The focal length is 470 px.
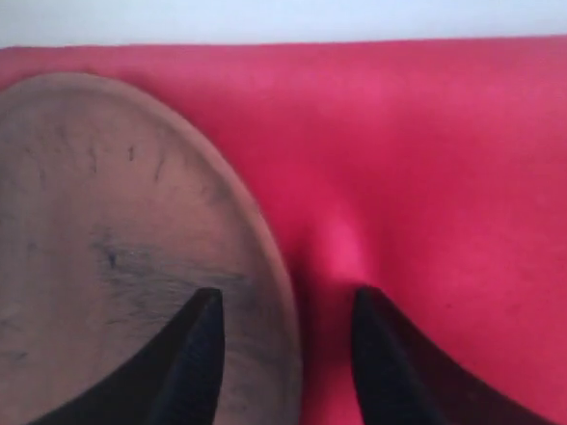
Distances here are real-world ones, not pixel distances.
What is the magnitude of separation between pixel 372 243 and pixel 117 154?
81mm

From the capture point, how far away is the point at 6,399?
183 millimetres

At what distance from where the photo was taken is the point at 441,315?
0.366 ft

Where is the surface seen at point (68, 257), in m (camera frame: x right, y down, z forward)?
(-0.072, 0.015, 0.162)

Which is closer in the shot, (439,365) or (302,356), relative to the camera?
(439,365)

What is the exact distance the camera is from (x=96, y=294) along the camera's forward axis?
158mm

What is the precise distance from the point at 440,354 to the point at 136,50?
114 millimetres

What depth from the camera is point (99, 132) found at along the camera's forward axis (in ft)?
0.47

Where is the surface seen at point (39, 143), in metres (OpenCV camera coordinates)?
(-0.080, -0.023, 0.157)

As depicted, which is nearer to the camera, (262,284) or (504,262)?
(504,262)

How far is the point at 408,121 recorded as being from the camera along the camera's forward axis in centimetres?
10.7

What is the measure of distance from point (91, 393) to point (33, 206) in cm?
11.2

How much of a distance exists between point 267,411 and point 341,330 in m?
0.03

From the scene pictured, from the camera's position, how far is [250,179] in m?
0.12

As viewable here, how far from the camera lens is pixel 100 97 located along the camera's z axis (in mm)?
140

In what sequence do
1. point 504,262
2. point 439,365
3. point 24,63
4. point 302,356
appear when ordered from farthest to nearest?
point 24,63
point 302,356
point 504,262
point 439,365

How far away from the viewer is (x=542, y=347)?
4.08 inches

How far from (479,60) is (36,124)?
133 mm

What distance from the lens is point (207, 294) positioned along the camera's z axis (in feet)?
0.36

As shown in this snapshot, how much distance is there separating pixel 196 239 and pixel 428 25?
8.2cm

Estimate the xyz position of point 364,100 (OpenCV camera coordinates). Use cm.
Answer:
(1.9, -2.6, 11.0)

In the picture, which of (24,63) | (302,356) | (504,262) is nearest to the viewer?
(504,262)
